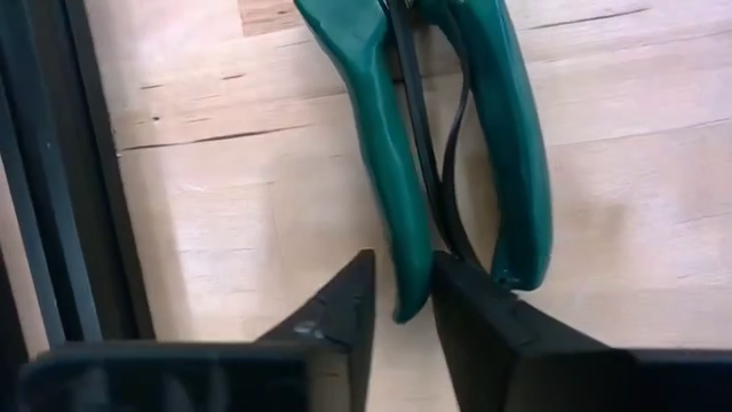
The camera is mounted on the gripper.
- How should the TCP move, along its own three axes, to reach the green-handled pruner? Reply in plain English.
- For the jaws to reach the green-handled pruner, they need to travel 1.3 centimetres to the left, 6.6 centimetres up and 0.3 centimetres forward.
